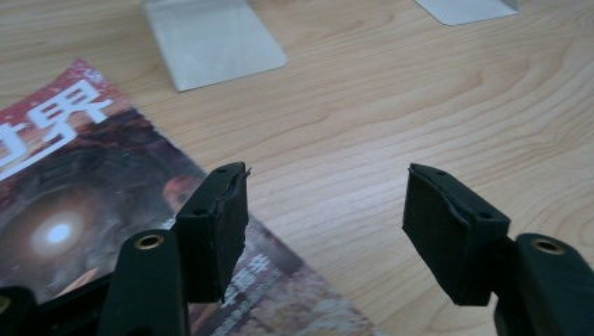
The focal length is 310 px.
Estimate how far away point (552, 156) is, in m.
0.187
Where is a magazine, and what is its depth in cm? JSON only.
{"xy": [84, 210], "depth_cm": 14.4}
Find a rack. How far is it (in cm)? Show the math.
Location: (213, 38)
Edge pixels: (160, 47), (260, 21)
Apparent span = √((260 − 160)² + (47 − 21)²) = 103 px
True span ≈ 8.5 cm
Depth = focal length × true span ÷ apparent span = 310 × 8.5 ÷ 103 = 25.6 cm
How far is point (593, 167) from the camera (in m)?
0.183
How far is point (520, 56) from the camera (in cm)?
25.2
